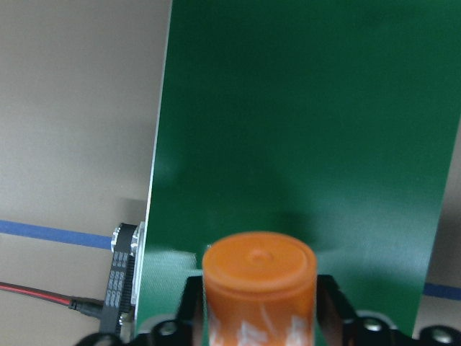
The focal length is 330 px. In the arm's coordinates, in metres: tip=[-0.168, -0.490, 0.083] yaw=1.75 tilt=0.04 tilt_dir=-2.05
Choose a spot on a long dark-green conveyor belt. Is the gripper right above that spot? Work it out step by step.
Long dark-green conveyor belt: pixel (310, 113)
Where the gripper would land: (258, 294)
Error right in the image ≈ 0.028 m
Error up in the image ≈ 0.085 m
Image right, in the arm's axes = (cos(yaw), sin(yaw)) = (cos(1.75), sin(1.75)) = (-0.178, 0.984)
Image up, in the arm's axes = (-sin(yaw), cos(yaw)) = (-0.984, -0.178)
Move = error right · image right + error up · image up = 0.028 · (-0.178, 0.984) + 0.085 · (-0.984, -0.178) = (-0.089, 0.012) m
Goal = tip + move = (-0.168, -0.490) + (-0.089, 0.012) = (-0.257, -0.478) m
Distance to move = √((-0.089)² + 0.012²) = 0.090 m
Lined up (within 0.02 m)? 0.090 ≥ 0.02, so no
